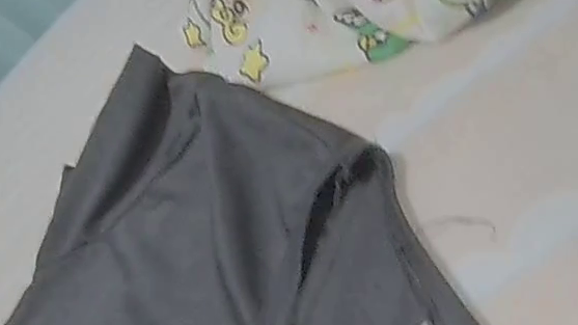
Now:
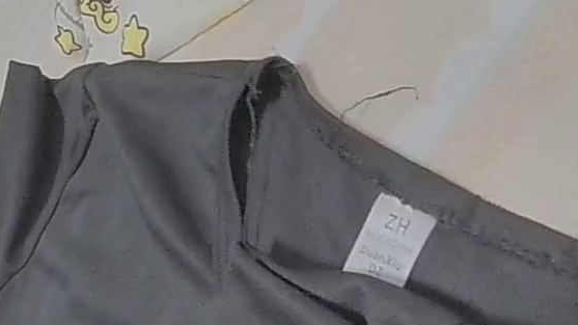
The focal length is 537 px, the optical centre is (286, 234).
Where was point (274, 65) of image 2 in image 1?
[371, 152]
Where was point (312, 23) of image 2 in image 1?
[421, 115]
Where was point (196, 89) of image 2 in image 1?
[296, 141]
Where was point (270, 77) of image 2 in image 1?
[364, 162]
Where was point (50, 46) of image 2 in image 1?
[176, 34]
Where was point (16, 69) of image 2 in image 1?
[138, 52]
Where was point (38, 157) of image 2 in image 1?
[137, 143]
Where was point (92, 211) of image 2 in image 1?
[171, 218]
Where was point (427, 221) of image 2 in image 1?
out of view
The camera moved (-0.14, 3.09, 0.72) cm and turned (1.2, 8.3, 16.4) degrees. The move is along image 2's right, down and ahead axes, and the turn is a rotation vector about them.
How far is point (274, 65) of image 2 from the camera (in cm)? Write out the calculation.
Same point in image 1: (371, 152)
Lens distortion: small
Without the rotation = (371, 152) rotated by (-1.2, -8.3, -16.4) degrees = (269, 155)
Disparity in y = 155 - 65 = 90 px
Pixels from centre = 155 - 234 = -79 px
Depth = (focal length * move down - pixels from centre * move ahead) / disparity = (537 * 3.09 - (-79) * 0.72) / 90 = (1659.33 - (-56.88)) / 90 = 1716.21 / 90 = 19.1 cm
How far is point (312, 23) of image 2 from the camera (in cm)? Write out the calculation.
Same point in image 1: (421, 115)
Lens distortion: too large to triangulate
Estimated depth ≈ 20.3 cm
